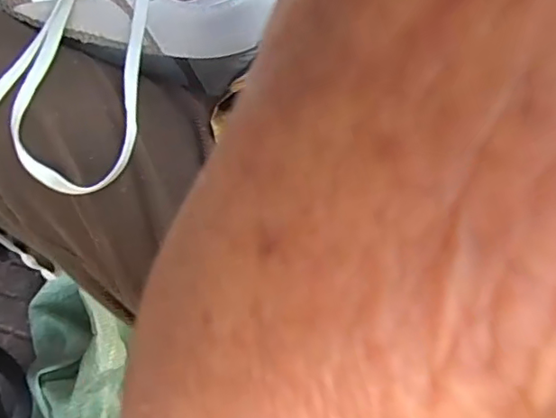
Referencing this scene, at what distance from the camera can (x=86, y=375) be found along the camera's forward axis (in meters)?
0.592

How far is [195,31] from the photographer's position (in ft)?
1.112

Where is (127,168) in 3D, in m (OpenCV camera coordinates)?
(-0.091, -0.025, 0.324)

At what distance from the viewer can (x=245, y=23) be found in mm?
346

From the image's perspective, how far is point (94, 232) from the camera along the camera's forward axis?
1.057 feet

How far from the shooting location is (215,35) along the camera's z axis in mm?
343

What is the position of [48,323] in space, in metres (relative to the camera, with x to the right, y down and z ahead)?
(-0.278, 0.134, 0.655)

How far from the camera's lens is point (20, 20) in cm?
33.9

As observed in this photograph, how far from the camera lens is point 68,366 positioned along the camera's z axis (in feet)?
2.057

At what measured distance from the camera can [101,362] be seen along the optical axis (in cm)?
60.4

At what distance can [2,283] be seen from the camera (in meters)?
0.643
